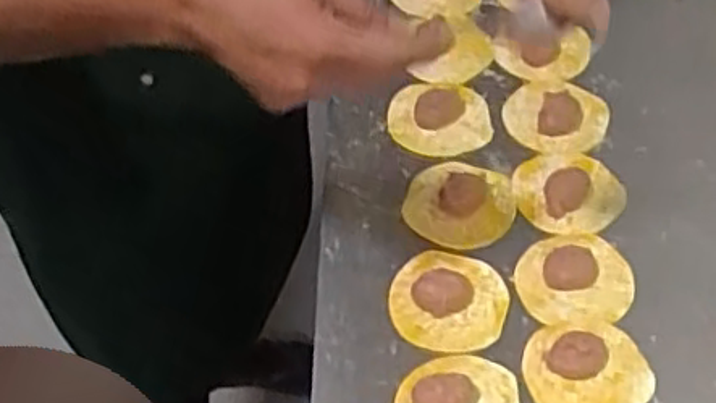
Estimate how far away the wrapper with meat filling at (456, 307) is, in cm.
64.4
